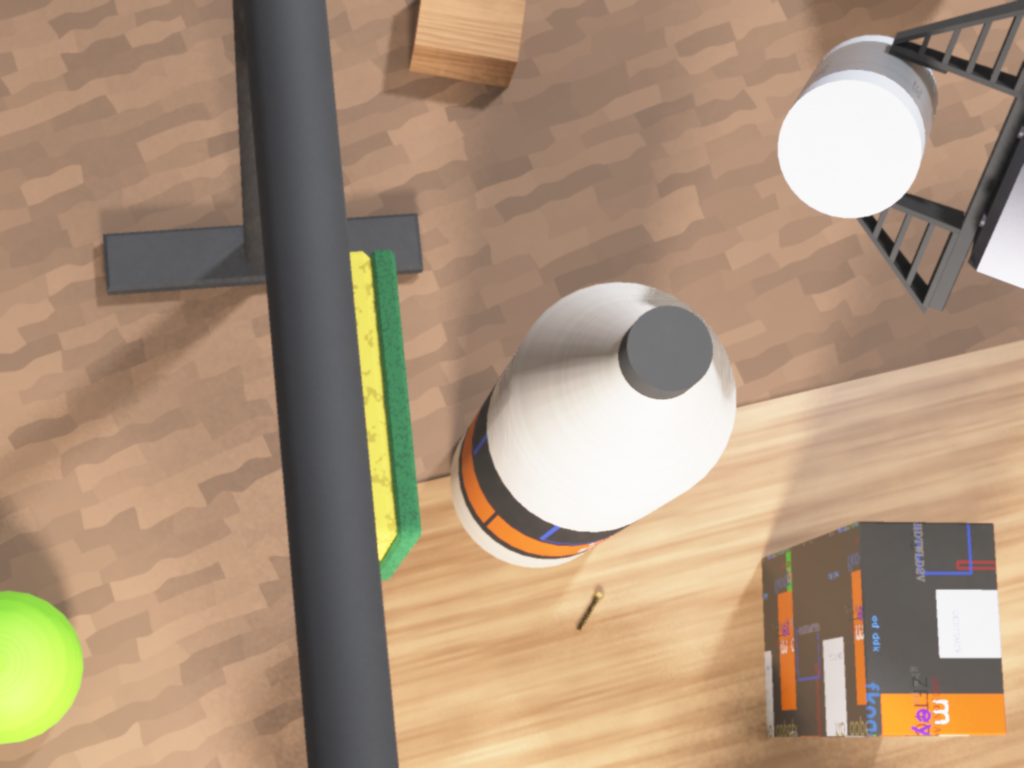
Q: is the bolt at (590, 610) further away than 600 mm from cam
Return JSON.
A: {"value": true}
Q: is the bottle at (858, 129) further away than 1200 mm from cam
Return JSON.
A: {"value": false}
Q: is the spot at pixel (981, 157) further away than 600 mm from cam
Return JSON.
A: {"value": true}
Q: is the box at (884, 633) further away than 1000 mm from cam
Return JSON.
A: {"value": false}
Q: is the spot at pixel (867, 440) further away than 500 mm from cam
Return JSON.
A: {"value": true}
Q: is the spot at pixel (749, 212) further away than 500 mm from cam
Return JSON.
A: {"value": true}
